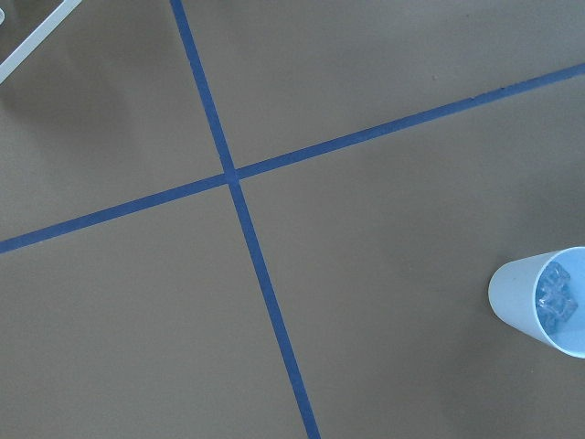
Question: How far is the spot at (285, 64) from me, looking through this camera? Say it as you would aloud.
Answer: Thirty-nine centimetres

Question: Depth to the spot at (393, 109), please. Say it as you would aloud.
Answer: Thirty-nine centimetres

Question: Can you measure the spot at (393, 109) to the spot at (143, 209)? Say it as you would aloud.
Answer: Twenty-four centimetres

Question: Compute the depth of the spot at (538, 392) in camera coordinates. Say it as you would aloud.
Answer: Thirty-seven centimetres

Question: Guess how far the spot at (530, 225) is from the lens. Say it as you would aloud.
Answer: Thirty-nine centimetres

